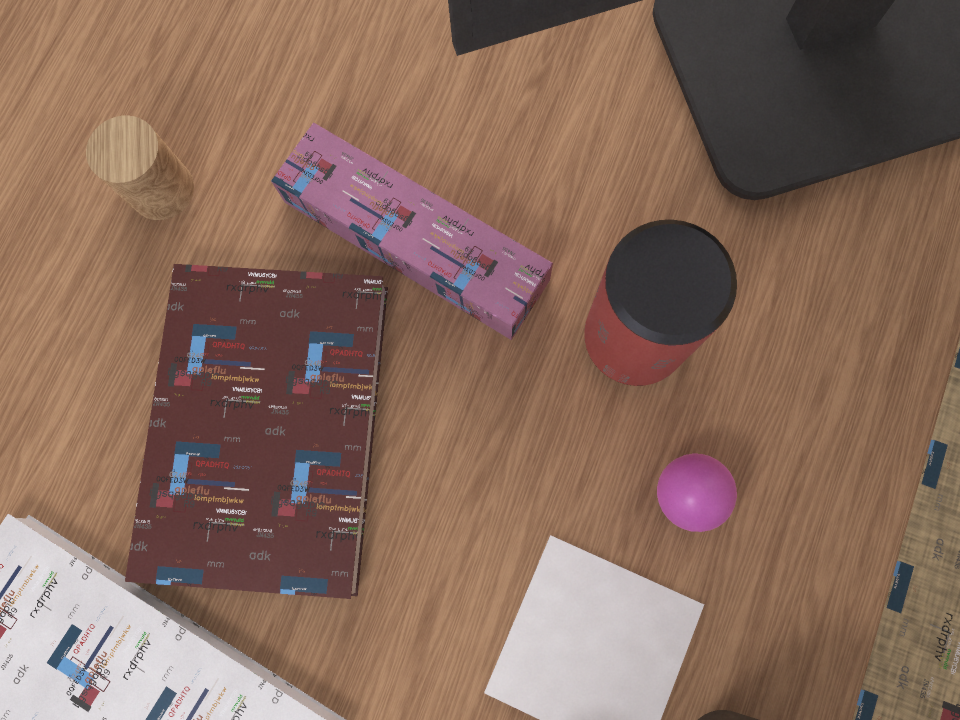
From where the picture was taken, the ball near (696, 492) is about 19 in away.
The box near (413, 230) is at a depth of 20 in.
The spot at (533, 654) is at a depth of 20 in.
Seen from the camera, the tile near (593, 641) lies at a depth of 20 in.
The estimated distance from the ball near (696, 492) to the box near (413, 230) is 9 in.
When the spot at (506, 132) and the spot at (49, 641) are compared by camera distance, the farther is the spot at (506, 132).
Along the camera's viewing axis, the spot at (236, 571) is 19 in out.
